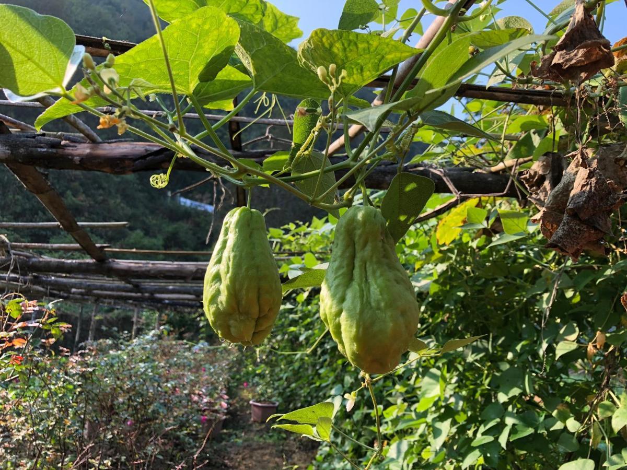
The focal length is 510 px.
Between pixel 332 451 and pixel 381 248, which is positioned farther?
pixel 332 451

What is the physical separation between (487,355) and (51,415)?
6.39 feet

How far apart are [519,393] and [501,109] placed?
0.61 m

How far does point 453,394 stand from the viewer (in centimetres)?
132

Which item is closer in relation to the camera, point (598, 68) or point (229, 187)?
point (598, 68)

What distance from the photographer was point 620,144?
54cm

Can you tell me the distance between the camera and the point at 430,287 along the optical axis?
129cm

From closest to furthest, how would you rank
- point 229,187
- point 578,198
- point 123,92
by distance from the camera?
point 123,92 < point 578,198 < point 229,187

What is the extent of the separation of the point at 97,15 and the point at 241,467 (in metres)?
3.11

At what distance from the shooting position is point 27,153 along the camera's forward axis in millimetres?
1201

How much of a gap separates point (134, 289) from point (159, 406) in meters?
1.29

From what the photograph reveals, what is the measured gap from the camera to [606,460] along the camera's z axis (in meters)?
0.83

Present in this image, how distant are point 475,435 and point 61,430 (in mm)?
1868

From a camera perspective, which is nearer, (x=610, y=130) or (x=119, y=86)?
(x=119, y=86)

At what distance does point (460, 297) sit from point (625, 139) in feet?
2.18

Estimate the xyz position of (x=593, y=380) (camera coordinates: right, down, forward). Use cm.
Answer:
(54, 28, 99)

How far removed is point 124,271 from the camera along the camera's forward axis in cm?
262

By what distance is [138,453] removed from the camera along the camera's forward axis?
89.0 inches

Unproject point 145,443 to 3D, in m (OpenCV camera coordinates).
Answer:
(-0.96, 1.19, 2.94)

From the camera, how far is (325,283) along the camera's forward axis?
31cm

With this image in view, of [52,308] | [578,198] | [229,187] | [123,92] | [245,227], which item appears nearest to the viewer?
[123,92]

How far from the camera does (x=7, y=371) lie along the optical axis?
213 cm

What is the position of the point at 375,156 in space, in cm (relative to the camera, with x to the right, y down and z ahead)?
(6, -7, 46)
